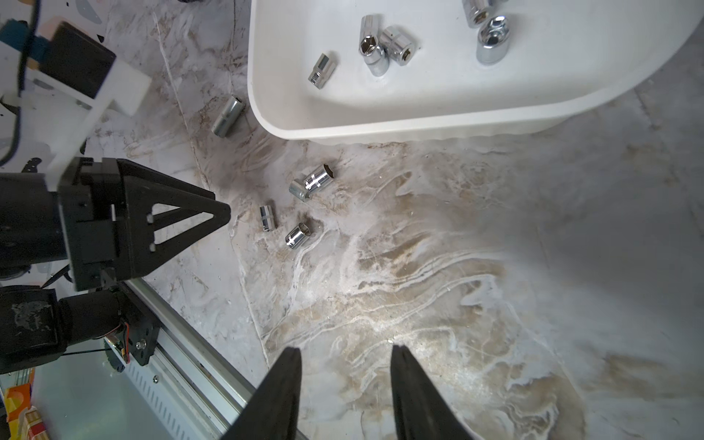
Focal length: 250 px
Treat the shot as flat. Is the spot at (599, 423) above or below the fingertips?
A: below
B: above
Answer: A
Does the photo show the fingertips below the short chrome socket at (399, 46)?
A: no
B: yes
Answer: B
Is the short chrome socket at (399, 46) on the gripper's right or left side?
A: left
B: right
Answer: B
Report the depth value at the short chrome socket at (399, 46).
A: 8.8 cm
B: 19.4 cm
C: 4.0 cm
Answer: B
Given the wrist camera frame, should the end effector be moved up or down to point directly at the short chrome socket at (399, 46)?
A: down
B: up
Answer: B
